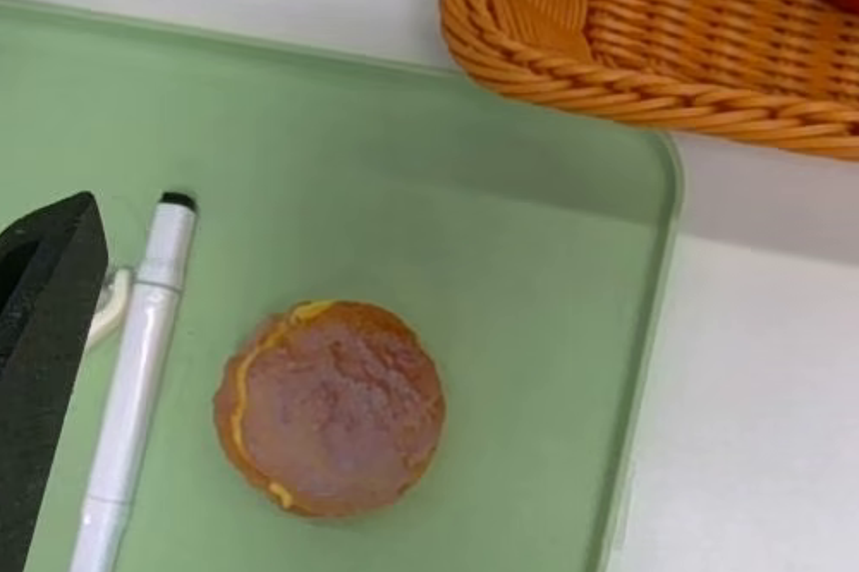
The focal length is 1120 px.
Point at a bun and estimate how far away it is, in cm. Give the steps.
Pixel: (327, 407)
Edge pixels: (262, 489), (408, 327)
Apparent span = sqrt((408 - 262)^2 + (489 - 327)^2) = 218 px
Actual span: about 7.1 cm
Distance = focal length * actual span / apparent span = 1120 * 7.1 / 218 = 36.5 cm
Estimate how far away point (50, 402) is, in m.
0.102
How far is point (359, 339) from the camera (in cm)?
36.4
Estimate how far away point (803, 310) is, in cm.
39.8
